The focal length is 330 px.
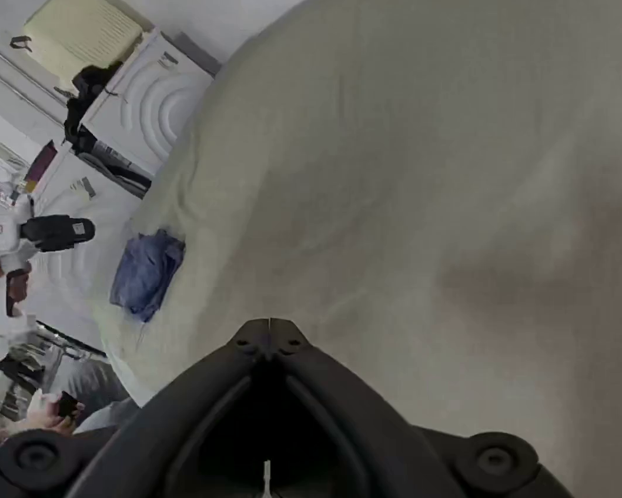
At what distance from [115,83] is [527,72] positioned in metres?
1.286

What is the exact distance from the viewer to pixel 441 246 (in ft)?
0.742

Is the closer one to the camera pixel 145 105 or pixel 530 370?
pixel 530 370

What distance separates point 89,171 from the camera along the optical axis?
0.952 meters

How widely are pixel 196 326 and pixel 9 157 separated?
2921 millimetres

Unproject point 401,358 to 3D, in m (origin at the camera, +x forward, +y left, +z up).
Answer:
(0.211, -0.059, -0.073)

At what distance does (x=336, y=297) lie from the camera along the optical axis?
0.274 metres

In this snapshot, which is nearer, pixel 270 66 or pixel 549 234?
pixel 549 234

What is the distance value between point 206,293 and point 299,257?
165mm

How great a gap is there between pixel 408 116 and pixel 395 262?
0.151 m

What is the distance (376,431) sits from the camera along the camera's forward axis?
0.063m

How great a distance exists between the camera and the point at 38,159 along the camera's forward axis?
2.761 ft

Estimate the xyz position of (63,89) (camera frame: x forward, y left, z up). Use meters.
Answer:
(1.144, 1.164, 0.700)

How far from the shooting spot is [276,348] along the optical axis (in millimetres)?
94

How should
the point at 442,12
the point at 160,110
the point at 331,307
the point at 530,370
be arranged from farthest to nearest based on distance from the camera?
1. the point at 160,110
2. the point at 442,12
3. the point at 331,307
4. the point at 530,370

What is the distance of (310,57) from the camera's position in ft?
1.842

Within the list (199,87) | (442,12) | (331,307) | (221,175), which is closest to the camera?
(331,307)

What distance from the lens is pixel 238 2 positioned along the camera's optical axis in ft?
3.333

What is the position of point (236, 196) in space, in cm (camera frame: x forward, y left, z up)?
(49.0, 11.3, 7.8)

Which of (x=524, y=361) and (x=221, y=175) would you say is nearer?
(x=524, y=361)

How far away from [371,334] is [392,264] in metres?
0.054

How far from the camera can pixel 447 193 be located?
239 mm

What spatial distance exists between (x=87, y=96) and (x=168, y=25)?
22.12 inches
